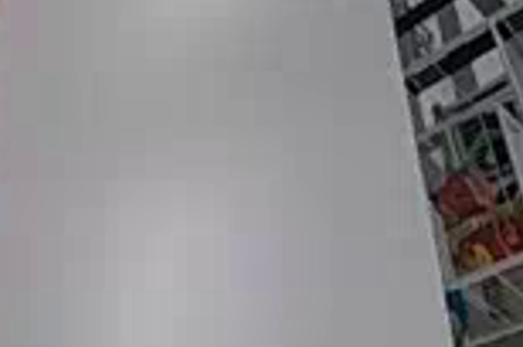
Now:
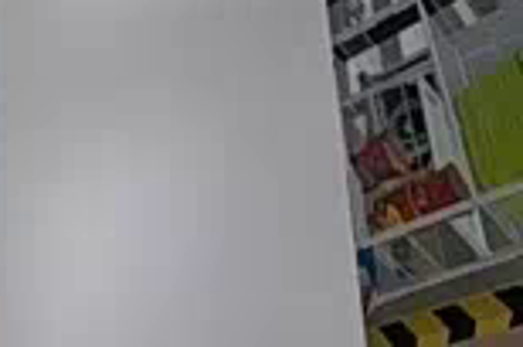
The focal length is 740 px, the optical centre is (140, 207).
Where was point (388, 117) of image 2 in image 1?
[468, 149]
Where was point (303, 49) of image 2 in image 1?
[374, 87]
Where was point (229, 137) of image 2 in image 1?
[295, 192]
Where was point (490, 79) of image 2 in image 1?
out of view
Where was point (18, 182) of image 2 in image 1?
[48, 265]
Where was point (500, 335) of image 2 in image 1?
out of view
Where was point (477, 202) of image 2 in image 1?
out of view
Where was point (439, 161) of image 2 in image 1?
out of view
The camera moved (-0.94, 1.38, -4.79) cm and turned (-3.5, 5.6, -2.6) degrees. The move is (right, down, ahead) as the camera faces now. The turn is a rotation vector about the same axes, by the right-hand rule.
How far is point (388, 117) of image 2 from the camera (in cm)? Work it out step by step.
Same point in image 1: (468, 149)
Lens distortion: small
Corrected for the turn = (468, 149) rotated by (3.5, -5.6, 2.6) degrees = (390, 119)
Parallax in x = 390 − 388 = 2 px, too small to triangulate
Depth by eye ≈ 256.7 cm
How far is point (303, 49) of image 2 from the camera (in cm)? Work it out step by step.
Same point in image 1: (374, 87)
Lens distortion: small
Corrected for the turn = (374, 87) rotated by (3.5, -5.6, 2.6) degrees = (305, 53)
Parallax in y = 53 − 49 = 4 px, too small to triangulate
Depth by eye ≈ 66.0 cm
